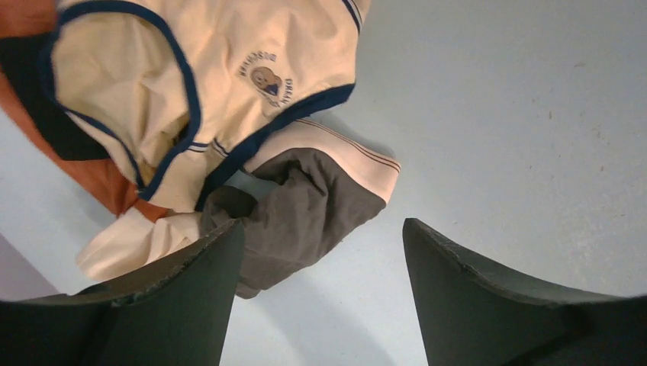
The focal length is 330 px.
<question>Which way should the gripper drift, right or left, to bump into the cream garment located at <181, 76>?</question>
<answer>left</answer>
<question>Moving sideways at a steady speed, the dark fabric located at <75, 146> would exit the picture quickest by heading which way, right or left?</question>
<answer>left</answer>
<question>Pushing the dark fabric located at <75, 146> leftward: does that bring it nearer the image centre?</question>
<answer>no</answer>
<question>To retreat from the cream garment located at <181, 76>, should a gripper at the image's centre head left or right in the picture?</question>
<answer>right</answer>
